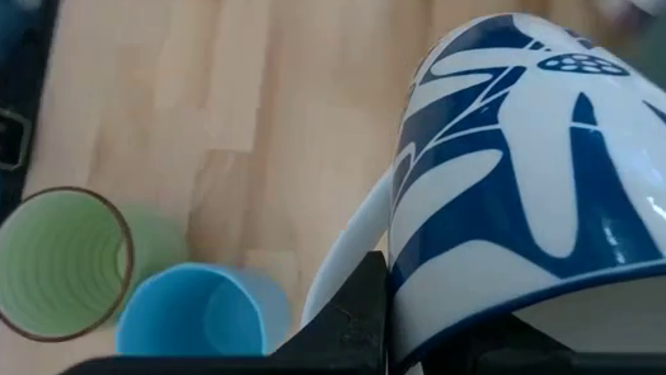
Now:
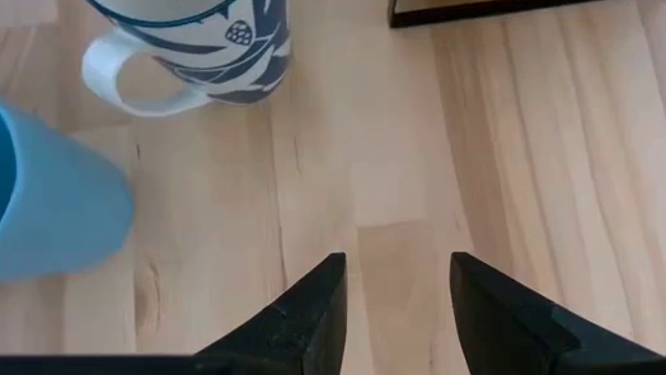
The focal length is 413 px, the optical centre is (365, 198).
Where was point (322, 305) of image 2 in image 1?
on the gripper
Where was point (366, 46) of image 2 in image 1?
hidden
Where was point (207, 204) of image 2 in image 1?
hidden
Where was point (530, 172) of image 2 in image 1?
hidden
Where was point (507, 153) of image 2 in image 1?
hidden
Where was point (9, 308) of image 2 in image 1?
out of view
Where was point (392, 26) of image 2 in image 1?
hidden
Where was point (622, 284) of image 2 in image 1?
out of view
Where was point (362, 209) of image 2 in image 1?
hidden
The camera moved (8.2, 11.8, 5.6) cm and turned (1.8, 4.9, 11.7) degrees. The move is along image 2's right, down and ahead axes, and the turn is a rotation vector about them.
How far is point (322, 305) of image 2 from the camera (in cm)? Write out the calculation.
In image 1: it moves with the camera, so can't triangulate
Depth ~ 7.4 cm
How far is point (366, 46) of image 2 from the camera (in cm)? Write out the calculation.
In image 1: hidden, so can't triangulate
Depth ~ 27.6 cm
